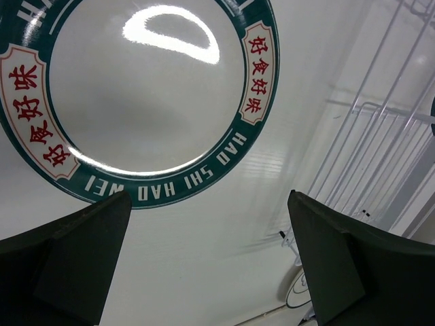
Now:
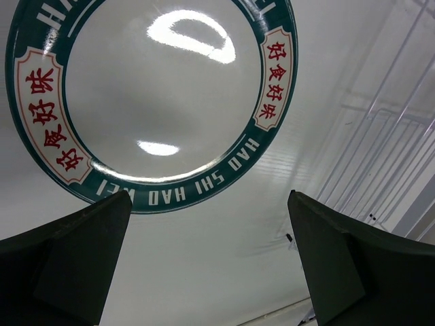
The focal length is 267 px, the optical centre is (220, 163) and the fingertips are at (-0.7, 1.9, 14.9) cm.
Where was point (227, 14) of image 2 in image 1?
[207, 9]
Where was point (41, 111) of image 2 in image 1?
[25, 107]
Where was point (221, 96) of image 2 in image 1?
[206, 91]
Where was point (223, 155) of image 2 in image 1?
[212, 150]
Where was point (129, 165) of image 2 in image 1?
[117, 160]
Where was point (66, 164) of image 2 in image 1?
[53, 159]
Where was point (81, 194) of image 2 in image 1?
[70, 190]
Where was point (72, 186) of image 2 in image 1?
[60, 181]
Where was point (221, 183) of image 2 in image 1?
[210, 178]
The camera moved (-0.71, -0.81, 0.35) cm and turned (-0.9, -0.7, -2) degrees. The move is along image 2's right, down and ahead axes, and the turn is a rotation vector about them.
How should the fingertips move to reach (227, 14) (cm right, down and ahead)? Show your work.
In image 1: (207, 9)
Lens distortion: small
Without the rotation = (207, 9) rotated by (0.9, 0.7, 2) degrees = (216, 3)
Parallax in x = 216 - 227 = -11 px
Pixels from centre = 216 - 220 = -4 px
Depth = (focal length * move right - pixels from centre * move ahead) / parallax = (267 * (-0.71) - (-4) * 0.35) / (-11) = (-189.57 - (-1.4)) / (-11) = -188.17 / (-11) = 17.1 cm
Right of the camera = (x - centre x) * depth / focal length = (227 - 220) * 17.1 / 267 = 0.4 cm
Down from the camera = (y - centre y) * depth / focal length = (14 - 163) * 17.1 / 267 = -9.5 cm
From the fingertips = (right, down, depth) - fingertips = (0.4, -9.5, 17.1) - (-0.7, 1.9, 14.9) = (1.1, -11.4, 2.2) cm
Would the fingertips close on that exact spot? no
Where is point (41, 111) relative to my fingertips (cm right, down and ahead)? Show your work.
In image 1: (25, 107)
Lens distortion: small
Without the rotation = (25, 107) rotated by (0.9, 0.7, 2) degrees = (31, 96)
Parallax in y = 96 - 111 = -15 px
Pixels from centre = 96 - 163 = -67 px
Depth = (focal length * move down - pixels from centre * move ahead) / parallax = (267 * (-0.81) - (-67) * 0.35) / (-15) = (-216.27 - (-23.45)) / (-15) = -192.82 / (-15) = 12.9 cm
Right of the camera ≈ -8.8 cm
Down from the camera ≈ -2.6 cm
From the fingertips = (right, down, depth) - fingertips = (-8.8, -2.6, 12.9) - (-0.7, 1.9, 14.9) = (-8.1, -4.5, -2.0) cm
Would the fingertips close on that exact spot? no
